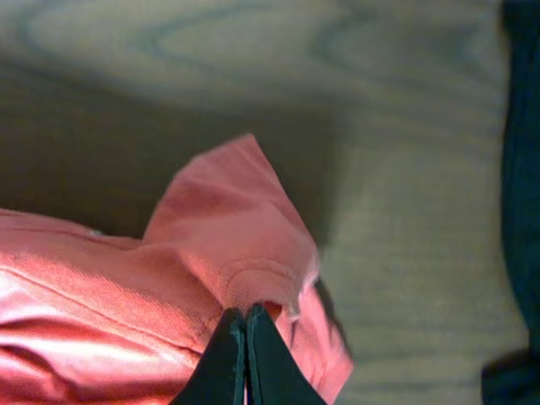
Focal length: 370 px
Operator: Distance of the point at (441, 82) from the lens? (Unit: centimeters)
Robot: 27.4 cm
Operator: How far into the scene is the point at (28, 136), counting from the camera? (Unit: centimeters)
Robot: 28.0 cm
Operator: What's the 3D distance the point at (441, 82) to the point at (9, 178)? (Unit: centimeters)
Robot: 34.4 cm
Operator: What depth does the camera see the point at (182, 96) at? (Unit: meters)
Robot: 0.277 m
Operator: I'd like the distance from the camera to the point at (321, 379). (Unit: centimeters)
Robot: 27.2 cm
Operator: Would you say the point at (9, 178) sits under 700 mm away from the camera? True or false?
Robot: true
